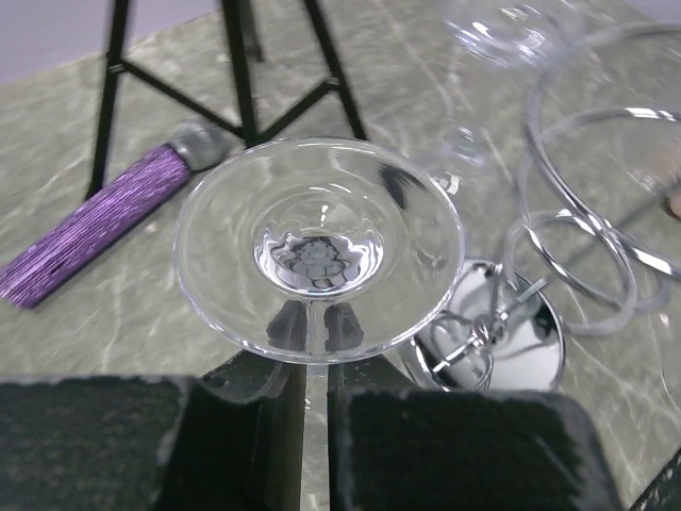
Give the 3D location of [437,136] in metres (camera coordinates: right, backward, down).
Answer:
(0.115, -0.485, -0.142)

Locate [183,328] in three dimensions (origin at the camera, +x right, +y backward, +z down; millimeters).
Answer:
(-134, -358, 60)

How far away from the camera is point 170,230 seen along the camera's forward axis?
0.400 m

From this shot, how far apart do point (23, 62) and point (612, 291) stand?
68.8 cm

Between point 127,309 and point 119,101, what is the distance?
0.845 feet

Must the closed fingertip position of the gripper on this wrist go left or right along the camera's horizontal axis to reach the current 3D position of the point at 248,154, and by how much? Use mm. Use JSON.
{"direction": "left", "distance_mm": 18}

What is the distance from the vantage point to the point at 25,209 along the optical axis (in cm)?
39.9

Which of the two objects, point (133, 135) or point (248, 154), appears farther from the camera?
point (133, 135)

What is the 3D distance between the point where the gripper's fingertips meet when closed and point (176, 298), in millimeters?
262

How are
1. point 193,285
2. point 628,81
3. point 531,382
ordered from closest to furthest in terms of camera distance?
point 193,285 → point 531,382 → point 628,81

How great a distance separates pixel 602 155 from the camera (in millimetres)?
492

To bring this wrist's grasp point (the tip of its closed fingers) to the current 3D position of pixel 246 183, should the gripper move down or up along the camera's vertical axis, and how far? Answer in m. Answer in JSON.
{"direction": "up", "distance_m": 0.038}

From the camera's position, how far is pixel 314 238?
11.2cm

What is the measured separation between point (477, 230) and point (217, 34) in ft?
1.361

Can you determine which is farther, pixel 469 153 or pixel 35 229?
pixel 469 153

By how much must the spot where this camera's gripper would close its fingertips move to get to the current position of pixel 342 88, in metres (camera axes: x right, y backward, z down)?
(0.008, -0.162, -0.144)

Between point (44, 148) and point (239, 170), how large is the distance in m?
0.440

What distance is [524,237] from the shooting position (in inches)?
16.90

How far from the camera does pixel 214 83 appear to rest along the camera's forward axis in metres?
0.498

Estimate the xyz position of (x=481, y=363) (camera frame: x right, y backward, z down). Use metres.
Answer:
(0.118, -0.345, 0.087)

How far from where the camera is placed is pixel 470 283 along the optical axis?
1.228 feet

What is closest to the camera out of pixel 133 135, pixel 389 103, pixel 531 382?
pixel 531 382

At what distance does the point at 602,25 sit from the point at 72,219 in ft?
2.452

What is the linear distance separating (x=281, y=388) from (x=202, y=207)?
0.182 feet

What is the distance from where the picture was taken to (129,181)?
0.374 metres

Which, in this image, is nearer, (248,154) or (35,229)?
(248,154)

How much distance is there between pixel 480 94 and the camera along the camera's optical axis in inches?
20.66
